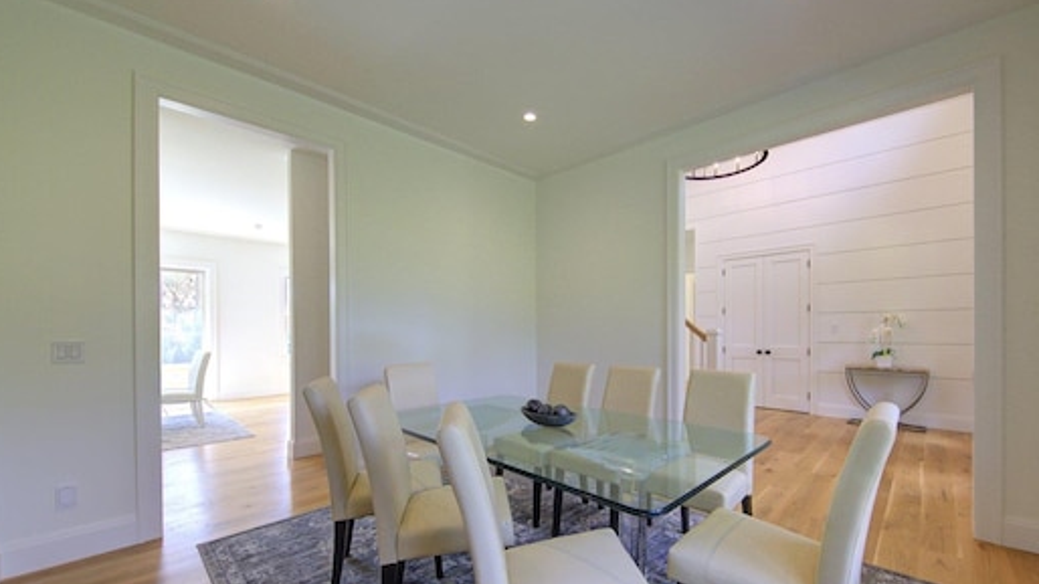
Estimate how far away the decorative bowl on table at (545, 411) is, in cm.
234.6
